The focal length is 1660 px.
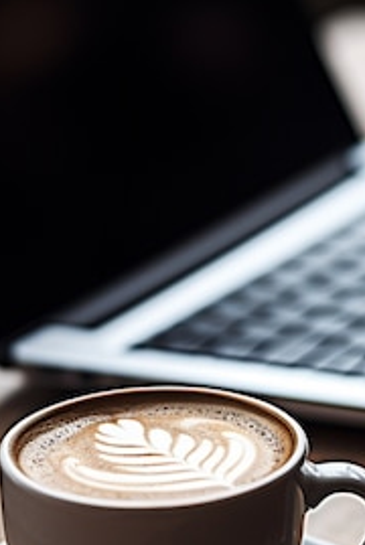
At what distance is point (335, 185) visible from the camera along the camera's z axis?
3.46ft

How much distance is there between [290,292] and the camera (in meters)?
0.87

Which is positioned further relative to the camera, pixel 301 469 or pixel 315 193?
pixel 315 193

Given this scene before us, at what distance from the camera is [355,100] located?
1.31 metres

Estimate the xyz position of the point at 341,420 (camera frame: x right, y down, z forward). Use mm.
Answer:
(72, 67, 753)

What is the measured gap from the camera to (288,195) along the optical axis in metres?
1.02

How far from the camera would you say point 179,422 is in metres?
0.56

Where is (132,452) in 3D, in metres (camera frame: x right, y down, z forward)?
(-0.02, 0.06, 0.54)

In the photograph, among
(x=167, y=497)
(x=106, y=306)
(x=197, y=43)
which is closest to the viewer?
(x=167, y=497)

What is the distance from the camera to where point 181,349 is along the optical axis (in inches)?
31.5

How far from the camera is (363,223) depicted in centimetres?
98

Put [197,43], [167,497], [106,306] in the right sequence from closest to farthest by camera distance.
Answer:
[167,497]
[106,306]
[197,43]

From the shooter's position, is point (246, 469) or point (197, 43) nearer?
point (246, 469)

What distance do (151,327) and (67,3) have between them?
21 centimetres

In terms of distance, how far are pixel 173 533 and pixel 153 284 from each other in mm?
400

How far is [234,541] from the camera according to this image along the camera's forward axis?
502mm

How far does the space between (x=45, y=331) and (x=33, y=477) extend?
12.3 inches

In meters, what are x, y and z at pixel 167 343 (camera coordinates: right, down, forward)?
(-0.01, 0.03, 0.81)

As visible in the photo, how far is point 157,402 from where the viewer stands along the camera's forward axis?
58 centimetres

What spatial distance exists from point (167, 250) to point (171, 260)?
0.01 metres

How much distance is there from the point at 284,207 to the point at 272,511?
51 centimetres

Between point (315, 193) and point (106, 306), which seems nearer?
point (106, 306)

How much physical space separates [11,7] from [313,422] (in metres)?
0.29
